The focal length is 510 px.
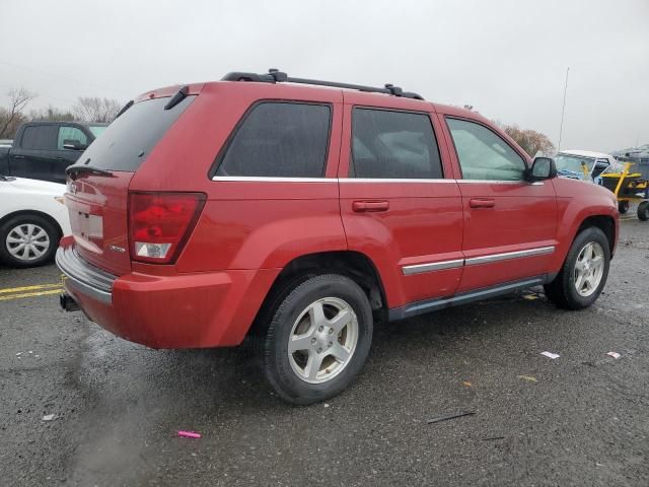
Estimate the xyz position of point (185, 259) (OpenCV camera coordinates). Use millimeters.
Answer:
(-678, 76, 2463)

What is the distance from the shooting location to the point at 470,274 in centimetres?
365

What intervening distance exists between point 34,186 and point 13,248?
81 cm

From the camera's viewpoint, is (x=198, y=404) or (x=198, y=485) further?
(x=198, y=404)

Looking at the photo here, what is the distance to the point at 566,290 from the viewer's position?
4.60 meters

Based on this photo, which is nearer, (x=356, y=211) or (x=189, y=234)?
(x=189, y=234)

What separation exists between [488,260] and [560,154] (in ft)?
47.4

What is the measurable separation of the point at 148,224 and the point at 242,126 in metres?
0.72

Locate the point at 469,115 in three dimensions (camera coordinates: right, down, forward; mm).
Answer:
(1094, -971, 3832)

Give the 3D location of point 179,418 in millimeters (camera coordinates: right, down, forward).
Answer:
(-806, 976, 2824)

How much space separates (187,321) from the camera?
2516 mm

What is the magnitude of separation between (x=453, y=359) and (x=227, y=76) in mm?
2439

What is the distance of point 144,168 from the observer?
2.48 meters

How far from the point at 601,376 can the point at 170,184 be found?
3.01 m

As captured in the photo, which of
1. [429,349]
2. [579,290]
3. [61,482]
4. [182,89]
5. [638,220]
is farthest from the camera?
[638,220]

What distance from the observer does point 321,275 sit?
116 inches

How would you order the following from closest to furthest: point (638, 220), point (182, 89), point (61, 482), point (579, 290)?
point (61, 482) < point (182, 89) < point (579, 290) < point (638, 220)

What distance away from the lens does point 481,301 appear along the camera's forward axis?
16.5 feet

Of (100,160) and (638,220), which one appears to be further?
(638,220)

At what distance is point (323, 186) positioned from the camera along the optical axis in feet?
9.41

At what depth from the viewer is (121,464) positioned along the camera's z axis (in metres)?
2.41

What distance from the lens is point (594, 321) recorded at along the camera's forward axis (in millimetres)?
4547

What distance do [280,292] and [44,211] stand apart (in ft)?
15.0
